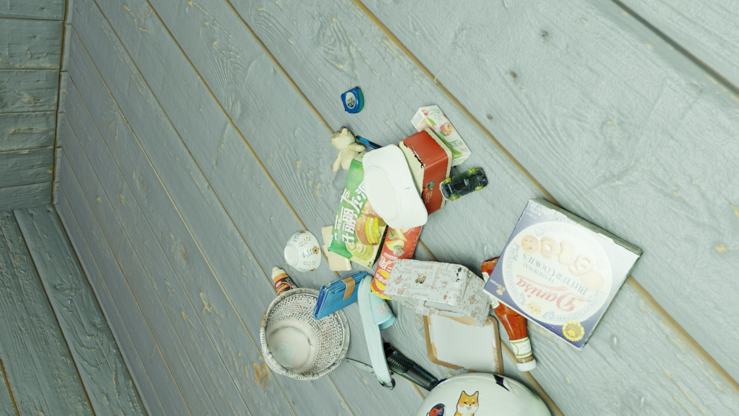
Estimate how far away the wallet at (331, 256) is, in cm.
132.0
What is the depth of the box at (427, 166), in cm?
99.5
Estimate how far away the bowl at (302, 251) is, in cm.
140.3
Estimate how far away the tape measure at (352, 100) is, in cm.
117.6
